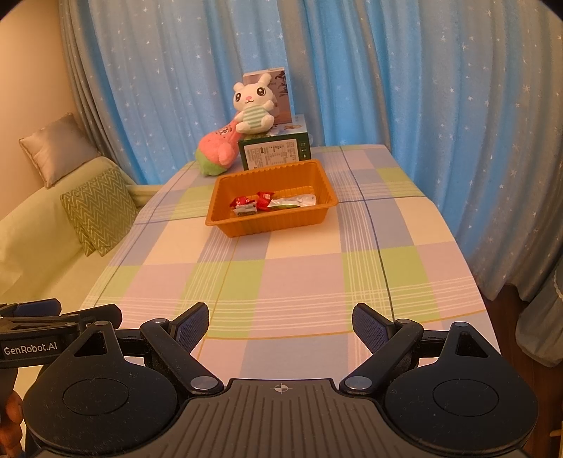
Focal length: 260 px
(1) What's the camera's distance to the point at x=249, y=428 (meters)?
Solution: The range from the camera to the point at x=249, y=428 is 0.043 m.
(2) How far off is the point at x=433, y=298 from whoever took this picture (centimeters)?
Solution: Measured from the camera, the point at x=433, y=298 is 36.8 cm away.
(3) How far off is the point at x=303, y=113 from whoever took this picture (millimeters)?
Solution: The camera sees the point at x=303, y=113 at a depth of 890 mm.
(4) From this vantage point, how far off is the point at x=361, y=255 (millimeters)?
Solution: The point at x=361, y=255 is at a depth of 475 mm.
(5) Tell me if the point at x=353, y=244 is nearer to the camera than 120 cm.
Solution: Yes.
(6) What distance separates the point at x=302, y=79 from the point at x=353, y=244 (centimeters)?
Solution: In the real scene, the point at x=302, y=79 and the point at x=353, y=244 are separated by 65.9 cm, point to point.
